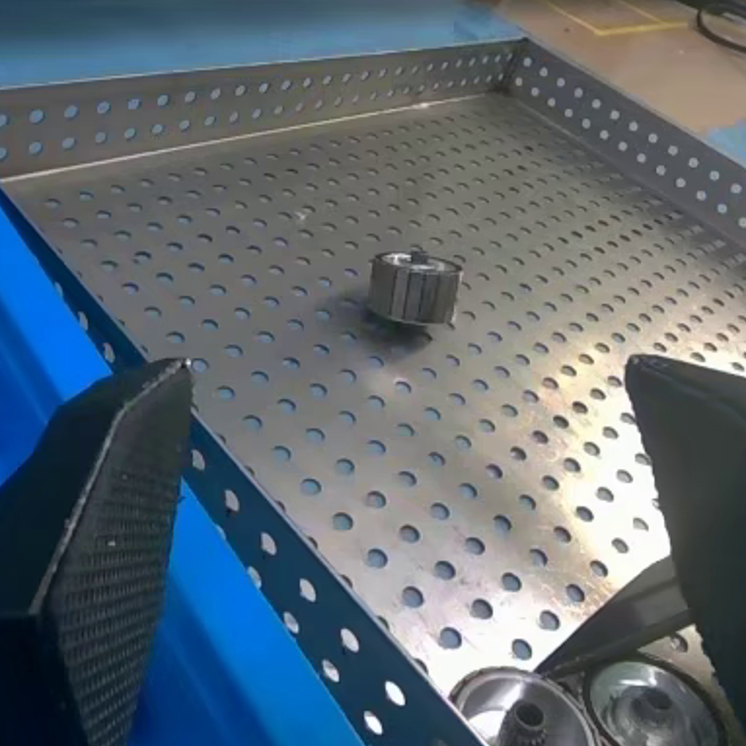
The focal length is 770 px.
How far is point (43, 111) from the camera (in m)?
0.30
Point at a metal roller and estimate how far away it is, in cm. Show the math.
Pixel: (413, 291)
Edges: (370, 280), (457, 291)
Span in pixels = sqrt((457 - 370)^2 + (291 - 280)^2) = 88 px
Actual span: about 3.3 cm
Depth = focal length * actual span / span in pixels = 770 * 3.3 / 88 = 28.9 cm
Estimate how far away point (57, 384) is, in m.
0.16
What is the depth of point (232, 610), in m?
0.13
